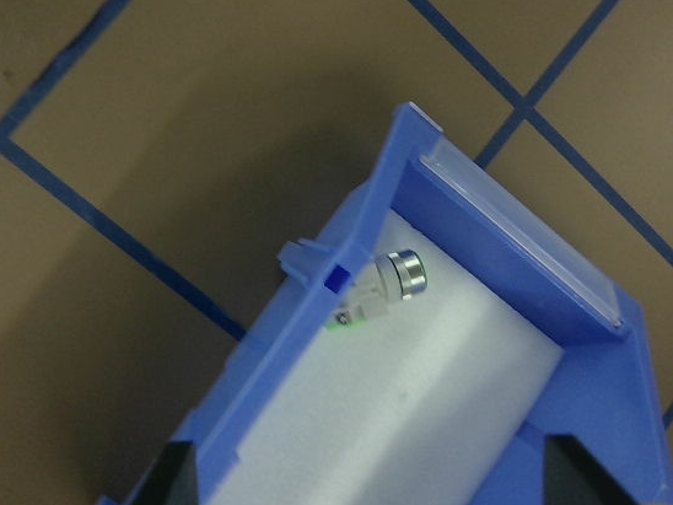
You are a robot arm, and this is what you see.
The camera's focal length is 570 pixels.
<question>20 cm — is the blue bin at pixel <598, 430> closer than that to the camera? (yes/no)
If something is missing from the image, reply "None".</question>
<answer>no</answer>
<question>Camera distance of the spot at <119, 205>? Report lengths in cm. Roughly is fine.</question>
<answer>34</answer>
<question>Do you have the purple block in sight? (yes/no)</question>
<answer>no</answer>
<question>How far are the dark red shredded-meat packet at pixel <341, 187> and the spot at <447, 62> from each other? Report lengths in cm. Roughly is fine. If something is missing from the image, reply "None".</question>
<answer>None</answer>
